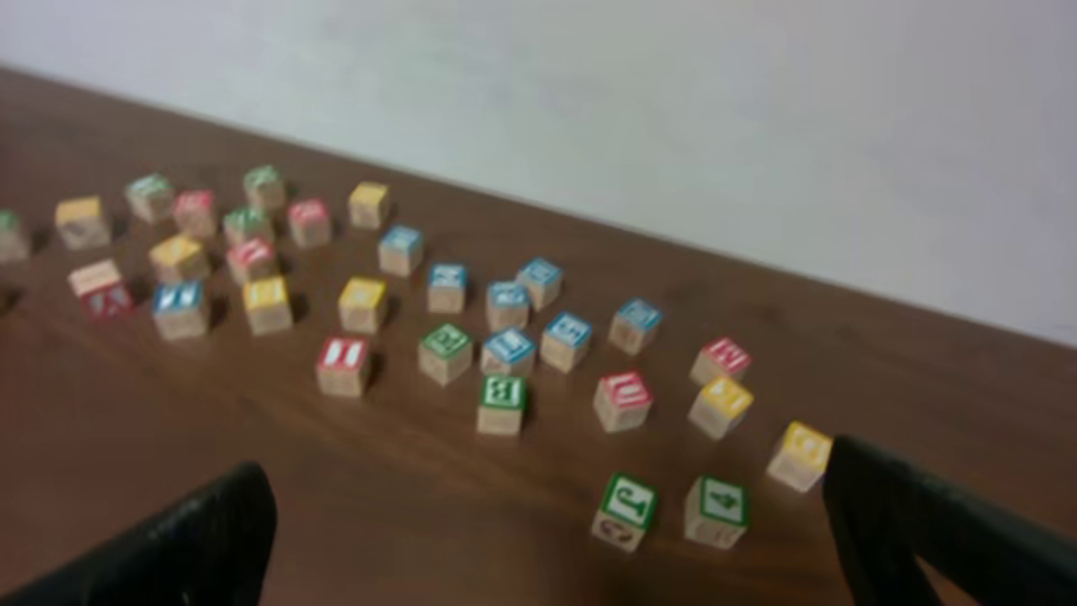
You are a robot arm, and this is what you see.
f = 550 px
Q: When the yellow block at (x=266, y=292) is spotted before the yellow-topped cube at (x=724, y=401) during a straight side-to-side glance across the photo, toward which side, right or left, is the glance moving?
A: right
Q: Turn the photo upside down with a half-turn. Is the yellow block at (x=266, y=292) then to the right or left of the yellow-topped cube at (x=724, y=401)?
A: right
